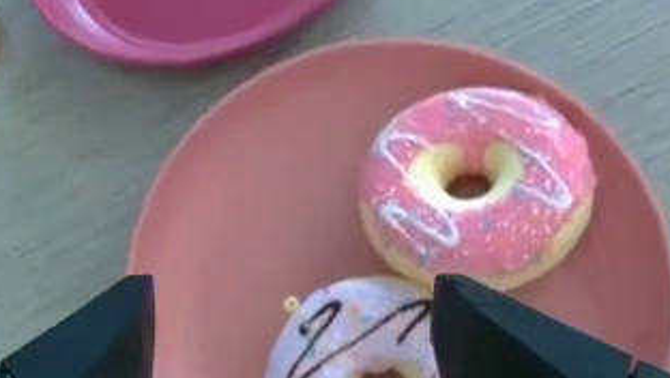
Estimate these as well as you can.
Looking through the camera, the plate at 200,260 is about 0.28 meters away.
Looking through the camera, the surface at 552,179 is about 0.25 meters away.
Looking through the camera, the surface at 516,136 is about 0.26 meters away.
Looking through the camera, the surface at 209,207 is about 0.29 meters away.
Looking through the camera, the surface at 91,18 is about 0.35 meters away.
Looking through the camera, the surface at 170,190 is about 0.28 meters away.
